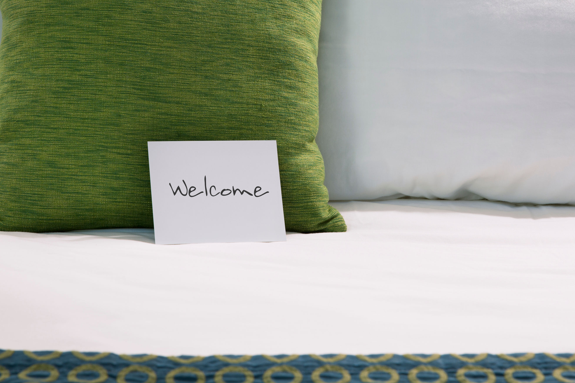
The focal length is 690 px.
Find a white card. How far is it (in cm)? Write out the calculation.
Location: (215, 191)
Edges: (151, 183), (280, 200)
Apparent size = √((280 - 151)² + (200 - 183)²) = 130 px
Physical size ≈ 14.0 cm
Depth = focal length · physical size / apparent size = 690 · 14.0 / 130 = 74.3 cm
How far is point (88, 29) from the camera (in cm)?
73.5
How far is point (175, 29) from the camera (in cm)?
74.2
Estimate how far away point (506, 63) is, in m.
0.850
